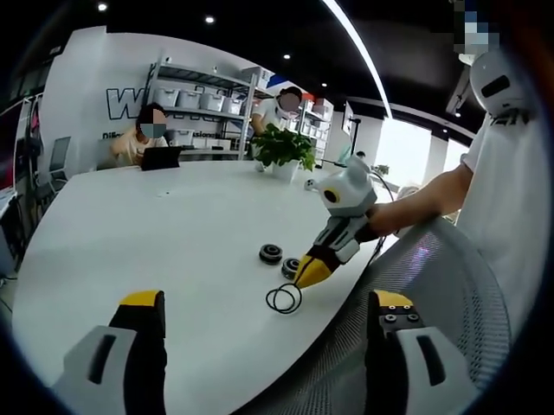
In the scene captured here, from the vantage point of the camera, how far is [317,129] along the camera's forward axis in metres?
4.30

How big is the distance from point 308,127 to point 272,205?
4.07 meters

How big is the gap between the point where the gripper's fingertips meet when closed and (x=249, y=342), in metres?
0.12

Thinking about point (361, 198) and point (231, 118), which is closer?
point (361, 198)

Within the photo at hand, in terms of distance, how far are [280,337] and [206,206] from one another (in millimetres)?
419

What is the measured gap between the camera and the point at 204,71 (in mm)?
1760

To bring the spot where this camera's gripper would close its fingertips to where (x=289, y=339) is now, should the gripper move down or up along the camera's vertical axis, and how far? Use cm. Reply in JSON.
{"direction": "down", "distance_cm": 10.2}

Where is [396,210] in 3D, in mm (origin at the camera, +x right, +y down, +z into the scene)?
(202, 0, 251)

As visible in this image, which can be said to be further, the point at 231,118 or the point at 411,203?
the point at 231,118

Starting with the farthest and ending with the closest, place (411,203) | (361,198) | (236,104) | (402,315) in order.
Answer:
(236,104), (411,203), (361,198), (402,315)

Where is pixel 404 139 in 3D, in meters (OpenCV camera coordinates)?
(3.989, -2.141, 4.169)

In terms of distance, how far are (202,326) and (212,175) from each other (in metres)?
0.77

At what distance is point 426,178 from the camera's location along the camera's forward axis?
12.856 feet

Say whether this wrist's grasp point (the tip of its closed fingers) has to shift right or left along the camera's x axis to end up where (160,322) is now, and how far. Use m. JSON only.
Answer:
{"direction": "left", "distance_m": 0.062}

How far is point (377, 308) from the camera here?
0.08 meters

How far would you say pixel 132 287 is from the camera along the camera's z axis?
0.636ft

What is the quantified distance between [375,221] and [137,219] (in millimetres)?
506

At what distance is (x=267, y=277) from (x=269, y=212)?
28.2 cm

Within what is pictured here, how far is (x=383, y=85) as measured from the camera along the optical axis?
306.3cm

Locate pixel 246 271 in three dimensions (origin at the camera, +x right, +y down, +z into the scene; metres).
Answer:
(-0.045, 0.104, 0.293)

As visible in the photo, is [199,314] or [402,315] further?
[199,314]

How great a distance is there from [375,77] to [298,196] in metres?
3.37

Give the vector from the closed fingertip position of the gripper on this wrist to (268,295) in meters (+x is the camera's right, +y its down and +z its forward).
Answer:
(-0.010, 0.069, 0.138)

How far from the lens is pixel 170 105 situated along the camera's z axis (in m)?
1.63

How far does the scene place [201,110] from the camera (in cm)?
194.8

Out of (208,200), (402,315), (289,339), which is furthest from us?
(208,200)

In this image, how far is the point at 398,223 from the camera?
25.2cm
